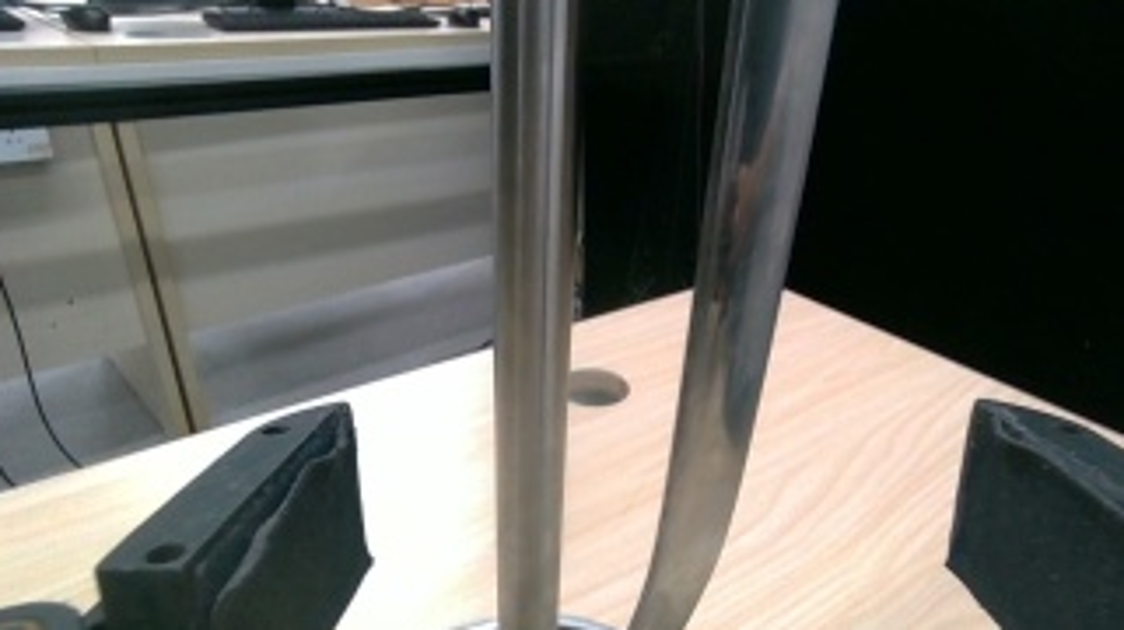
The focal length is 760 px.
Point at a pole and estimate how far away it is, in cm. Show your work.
Pixel: (530, 327)
Opposite edges: (495, 381), (565, 381)
Apparent span = 565 - 495 = 70 px
Physical span ≈ 1.6 cm
Distance from the camera = focal length * physical span / apparent span = 760 * 1.6 / 70 = 17.4 cm
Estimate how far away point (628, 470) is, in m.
0.43
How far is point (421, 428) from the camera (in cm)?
45.2
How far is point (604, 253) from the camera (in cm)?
162.0
